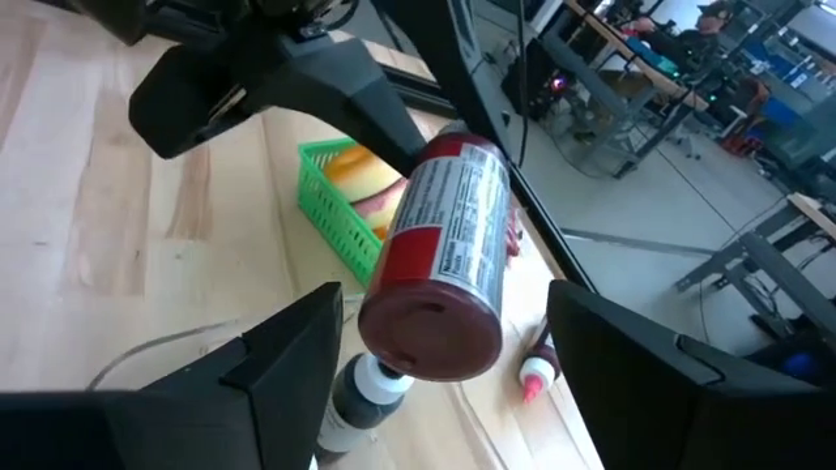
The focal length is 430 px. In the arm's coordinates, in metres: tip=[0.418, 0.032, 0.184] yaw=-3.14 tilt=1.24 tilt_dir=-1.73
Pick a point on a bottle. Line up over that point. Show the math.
Bottle: at (370, 387)
Spot straight below the gripper: (456, 303)
Error right in the picture ~ 0.014 m, ignoring height (the point only appears left of the landing spot because of the viewpoint)
Error up in the picture ~ 0.033 m, ignoring height (the point only appears below the landing spot because of the viewpoint)
Picture right, in the arm's axes = (cos(yaw), sin(yaw)) = (cos(-3.14), sin(-3.14)) = (-1.000, -0.002)
Picture up, in the arm's axes = (-sin(yaw), cos(yaw)) = (0.002, -1.000)
Move = error right * picture right + error up * picture up = 0.014 * (-1.000, -0.002) + 0.033 * (0.002, -1.000) = (-0.014, -0.033) m
Target = tip + move = (0.418, 0.032) + (-0.014, -0.033) = (0.404, -0.001) m
Distance to move = sqrt((-0.014)**2 + (-0.033)**2) = 0.036 m
Lined up before the move (within 0.02 m)? 0.036 >= 0.02, so no
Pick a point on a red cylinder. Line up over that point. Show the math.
Red cylinder: at (431, 325)
Spot straight below the gripper: (456, 303)
Error right in the picture ~ -0.009 m
Error up in the picture ~ -0.011 m
Picture right, in the arm's axes = (cos(yaw), sin(yaw)) = (cos(-3.14), sin(-3.14)) = (-1.000, -0.002)
Picture up, in the arm's axes = (-sin(yaw), cos(yaw)) = (0.002, -1.000)
Move = error right * picture right + error up * picture up = -0.009 * (-1.000, -0.002) + (-0.011) * (0.002, -1.000) = (0.009, 0.011) m
Target = tip + move = (0.418, 0.032) + (0.009, 0.011) = (0.427, 0.043) m
Distance to move = sqrt(0.009**2 + 0.011**2) = 0.014 m
Lined up before the move (within 0.02 m)? 0.014 < 0.02, so yes
